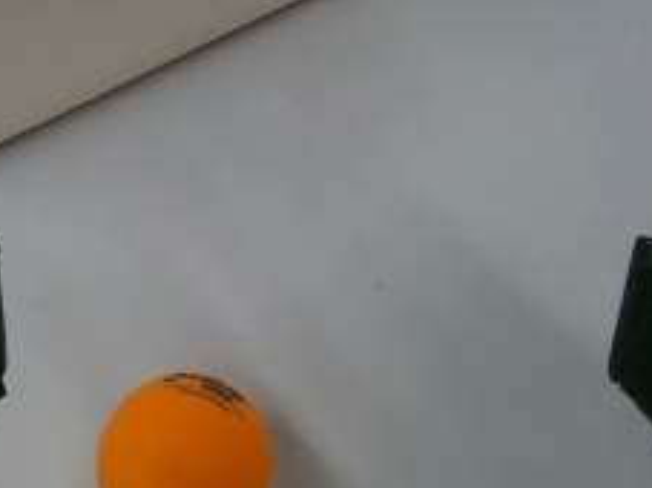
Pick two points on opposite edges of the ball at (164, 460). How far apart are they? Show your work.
Actual span: about 3.9 cm
Endpoints: (96, 460), (271, 460)
Span in the image = 271 - 96 = 175 px
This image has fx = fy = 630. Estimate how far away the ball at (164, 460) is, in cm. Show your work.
Distance = focal length * actual span / span in the image = 630 * 3.9 / 175 = 14.0 cm
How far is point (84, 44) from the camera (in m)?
0.226
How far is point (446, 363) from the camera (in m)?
0.177
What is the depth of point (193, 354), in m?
0.184
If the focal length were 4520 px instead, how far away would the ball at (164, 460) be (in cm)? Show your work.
Distance = focal length * actual span / span in the image = 4520 * 3.9 / 175 = 100.7 cm
